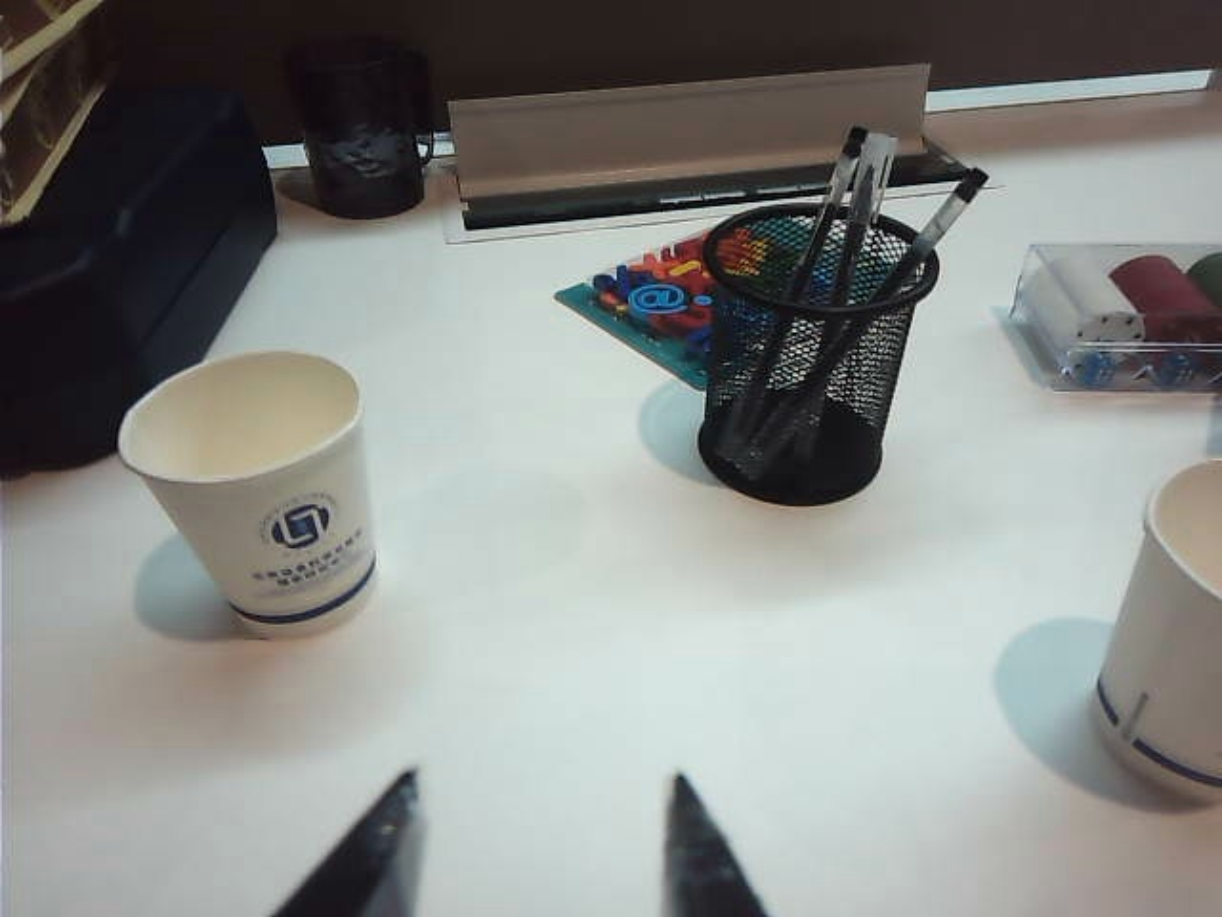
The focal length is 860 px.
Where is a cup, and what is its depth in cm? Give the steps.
Location: (243, 444)
Endpoints: (234, 358), (258, 634)
Size in pixels = √((258 − 234)² + (634 − 358)²) = 277 px
Real size ≈ 9.9 cm
Distance = focal length × real size ÷ size in pixels = 860 × 9.9 ÷ 277 = 30.7 cm
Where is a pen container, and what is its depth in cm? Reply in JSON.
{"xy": [804, 362], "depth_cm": 32.6}
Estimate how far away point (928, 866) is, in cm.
25.3
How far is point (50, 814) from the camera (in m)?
0.27
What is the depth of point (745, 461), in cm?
37.0
